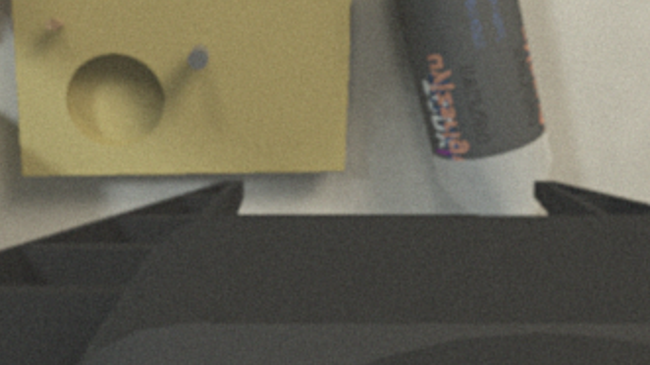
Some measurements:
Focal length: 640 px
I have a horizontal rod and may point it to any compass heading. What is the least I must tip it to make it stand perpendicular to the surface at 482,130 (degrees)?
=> 67
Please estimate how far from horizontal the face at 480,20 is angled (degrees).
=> 2
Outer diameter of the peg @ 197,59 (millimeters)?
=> 8
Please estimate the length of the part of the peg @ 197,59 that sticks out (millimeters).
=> 30
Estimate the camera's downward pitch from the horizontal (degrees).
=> 71
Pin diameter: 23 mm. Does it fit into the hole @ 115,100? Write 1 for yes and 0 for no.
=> 1
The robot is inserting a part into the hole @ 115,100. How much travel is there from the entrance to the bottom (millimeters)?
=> 14
